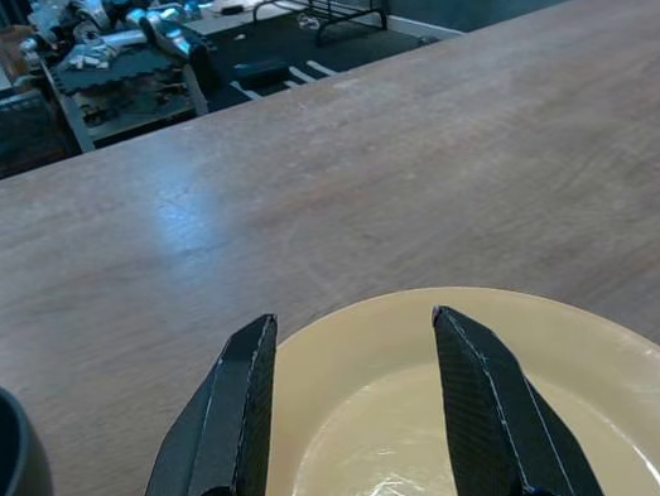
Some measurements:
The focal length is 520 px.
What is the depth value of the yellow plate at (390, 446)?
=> approx. 202 millimetres
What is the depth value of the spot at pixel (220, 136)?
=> approx. 487 millimetres
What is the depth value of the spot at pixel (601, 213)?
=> approx. 318 millimetres
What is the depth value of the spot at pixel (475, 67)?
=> approx. 547 millimetres
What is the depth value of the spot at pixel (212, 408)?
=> approx. 75 millimetres
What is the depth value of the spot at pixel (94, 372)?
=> approx. 261 millimetres
